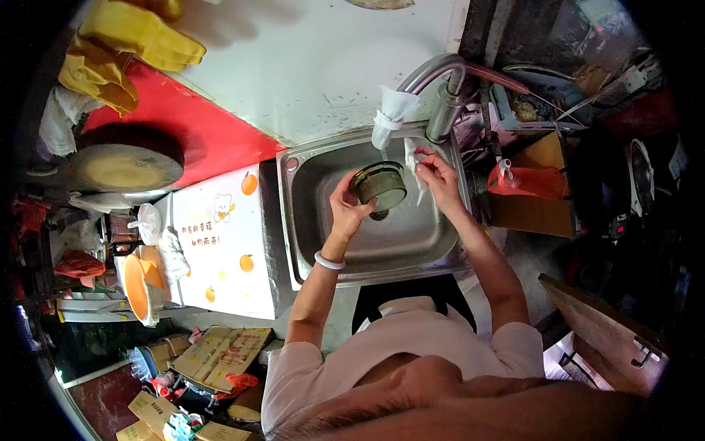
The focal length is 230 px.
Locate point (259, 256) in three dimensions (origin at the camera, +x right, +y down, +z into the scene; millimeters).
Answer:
(-275, 110, 633)

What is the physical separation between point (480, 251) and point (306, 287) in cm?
32.6

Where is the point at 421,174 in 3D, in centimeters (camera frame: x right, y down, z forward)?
(11.9, -7.7, 36.3)

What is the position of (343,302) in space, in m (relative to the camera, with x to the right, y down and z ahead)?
(-0.046, 0.496, 1.304)

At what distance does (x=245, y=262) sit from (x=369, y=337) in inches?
19.27

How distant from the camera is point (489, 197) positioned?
43.13 inches

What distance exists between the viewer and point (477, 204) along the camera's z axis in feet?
3.848

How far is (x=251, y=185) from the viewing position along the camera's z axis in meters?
0.638

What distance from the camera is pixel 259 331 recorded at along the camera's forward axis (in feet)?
4.536

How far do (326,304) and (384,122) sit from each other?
1.112 ft

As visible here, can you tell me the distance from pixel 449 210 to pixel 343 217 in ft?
0.608

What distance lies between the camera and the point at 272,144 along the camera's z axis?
1.859ft

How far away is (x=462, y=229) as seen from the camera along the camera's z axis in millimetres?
355

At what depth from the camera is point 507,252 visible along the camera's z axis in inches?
42.87

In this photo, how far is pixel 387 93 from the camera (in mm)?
210

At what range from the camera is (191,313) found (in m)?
1.527
